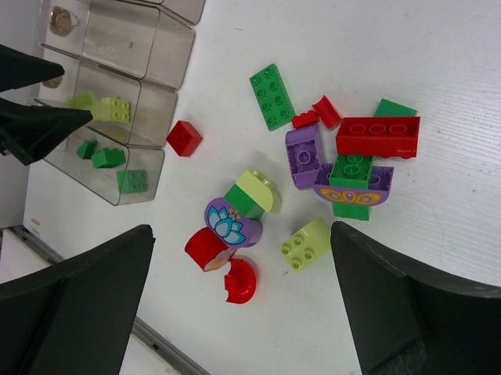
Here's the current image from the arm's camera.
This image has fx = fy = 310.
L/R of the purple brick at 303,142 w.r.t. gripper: Right.
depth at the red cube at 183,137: 370 mm.
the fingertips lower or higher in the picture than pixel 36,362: Higher.
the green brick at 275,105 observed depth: 323 mm.
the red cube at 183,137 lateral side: Left.
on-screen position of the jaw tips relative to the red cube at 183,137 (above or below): Below.
